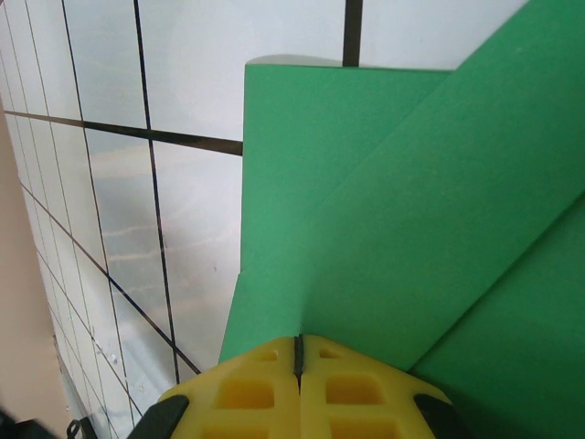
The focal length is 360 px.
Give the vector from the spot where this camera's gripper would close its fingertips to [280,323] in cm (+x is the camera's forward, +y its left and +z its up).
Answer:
(0.7, 0.5, 0.7)

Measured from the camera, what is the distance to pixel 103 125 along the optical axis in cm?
18.3

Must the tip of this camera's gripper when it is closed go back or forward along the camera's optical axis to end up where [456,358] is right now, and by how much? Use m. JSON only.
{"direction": "back", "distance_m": 0.030}

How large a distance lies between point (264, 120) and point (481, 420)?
7.6 cm

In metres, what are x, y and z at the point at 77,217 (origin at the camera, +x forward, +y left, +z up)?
(0.281, 0.168, 0.005)

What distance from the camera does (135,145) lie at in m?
0.156

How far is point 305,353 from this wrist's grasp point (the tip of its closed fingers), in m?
0.015

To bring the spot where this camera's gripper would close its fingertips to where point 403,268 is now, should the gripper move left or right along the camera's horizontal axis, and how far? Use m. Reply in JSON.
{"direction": "right", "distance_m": 0.019}

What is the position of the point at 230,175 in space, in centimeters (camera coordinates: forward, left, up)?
(10.6, 1.8, 1.4)

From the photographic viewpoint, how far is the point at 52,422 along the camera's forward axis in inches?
27.14

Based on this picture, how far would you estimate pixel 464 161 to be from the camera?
5.5cm

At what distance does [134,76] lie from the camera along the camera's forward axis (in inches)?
5.59

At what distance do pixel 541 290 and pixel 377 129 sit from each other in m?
0.036

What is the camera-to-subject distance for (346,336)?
81 millimetres

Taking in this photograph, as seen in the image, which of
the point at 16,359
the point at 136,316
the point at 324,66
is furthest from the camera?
the point at 16,359

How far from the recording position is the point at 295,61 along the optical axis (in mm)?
78

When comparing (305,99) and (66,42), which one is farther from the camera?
(66,42)

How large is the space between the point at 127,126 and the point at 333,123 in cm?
12.0

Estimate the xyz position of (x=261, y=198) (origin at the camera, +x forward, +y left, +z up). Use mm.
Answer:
(95, 8, 7)

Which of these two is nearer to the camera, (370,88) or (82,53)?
(370,88)

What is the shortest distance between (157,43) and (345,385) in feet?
0.395

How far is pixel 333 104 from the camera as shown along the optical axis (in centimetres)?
7.2

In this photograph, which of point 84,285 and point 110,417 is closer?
point 84,285

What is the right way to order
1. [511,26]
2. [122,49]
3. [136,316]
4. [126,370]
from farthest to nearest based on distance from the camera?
[126,370] → [136,316] → [122,49] → [511,26]

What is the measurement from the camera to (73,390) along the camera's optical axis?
0.582 metres

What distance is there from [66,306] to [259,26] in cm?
47.3

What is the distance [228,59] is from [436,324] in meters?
0.080
